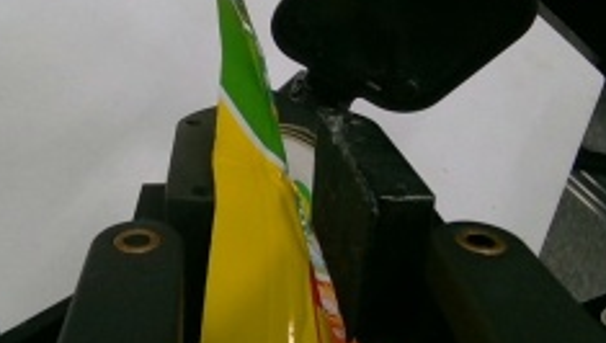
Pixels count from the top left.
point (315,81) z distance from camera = 0.229m
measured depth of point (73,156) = 0.257m
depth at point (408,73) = 0.219m
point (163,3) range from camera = 0.304m
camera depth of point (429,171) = 0.355m
